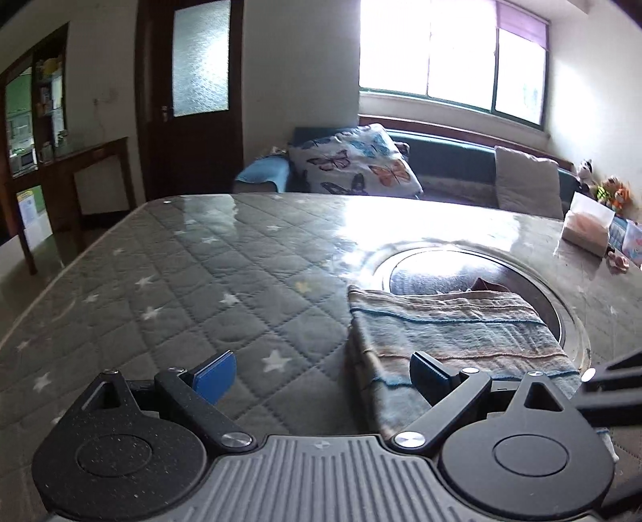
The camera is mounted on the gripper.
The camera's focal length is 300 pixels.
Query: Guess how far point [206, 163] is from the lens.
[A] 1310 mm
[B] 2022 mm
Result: B
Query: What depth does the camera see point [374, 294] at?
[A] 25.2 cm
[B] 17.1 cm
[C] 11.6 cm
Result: A
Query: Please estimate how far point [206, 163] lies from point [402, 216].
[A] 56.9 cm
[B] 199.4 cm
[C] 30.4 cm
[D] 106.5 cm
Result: B
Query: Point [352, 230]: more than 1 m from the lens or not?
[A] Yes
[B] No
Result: B
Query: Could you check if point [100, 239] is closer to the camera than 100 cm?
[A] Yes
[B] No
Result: A
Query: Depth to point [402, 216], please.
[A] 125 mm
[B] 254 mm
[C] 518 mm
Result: C
